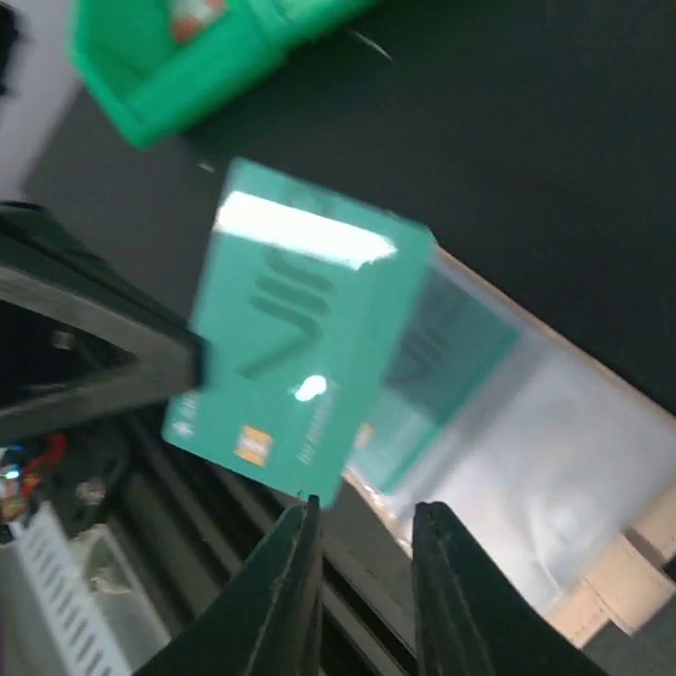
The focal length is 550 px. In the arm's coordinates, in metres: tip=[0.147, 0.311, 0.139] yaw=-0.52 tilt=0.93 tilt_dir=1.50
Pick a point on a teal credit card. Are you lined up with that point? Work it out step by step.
Teal credit card: pixel (302, 354)
Spot straight below the gripper: (538, 536)
Error right in the picture ≈ -0.033 m
Error up in the picture ≈ 0.046 m
Picture right, in the arm's axes = (cos(yaw), sin(yaw)) = (cos(-0.52), sin(-0.52)) = (0.868, -0.497)
Picture up, in the arm's axes = (-sin(yaw), cos(yaw)) = (0.497, 0.868)
Move = error right · picture right + error up · picture up = -0.033 · (0.868, -0.497) + 0.046 · (0.497, 0.868) = (-0.006, 0.056) m
Goal = tip + move = (0.147, 0.311) + (-0.006, 0.056) = (0.141, 0.367) m
Distance to move = √((-0.006)² + 0.056²) = 0.056 m
Lined up (within 0.02 m)? 0.056 ≥ 0.02, so no
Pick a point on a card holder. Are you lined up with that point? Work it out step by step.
Card holder: pixel (582, 457)
Spot straight below the gripper: (538, 536)
Error right in the picture ≈ 0.017 m
Error up in the picture ≈ 0.026 m
Picture right, in the arm's axes = (cos(yaw), sin(yaw)) = (cos(-0.52), sin(-0.52)) = (0.868, -0.497)
Picture up, in the arm's axes = (-sin(yaw), cos(yaw)) = (0.497, 0.868)
Move = error right · picture right + error up · picture up = 0.017 · (0.868, -0.497) + 0.026 · (0.497, 0.868) = (0.028, 0.014) m
Goal = tip + move = (0.147, 0.311) + (0.028, 0.014) = (0.175, 0.325) m
Distance to move = √(0.028² + 0.014²) = 0.031 m
Lined up (within 0.02 m)? 0.031 ≥ 0.02, so no
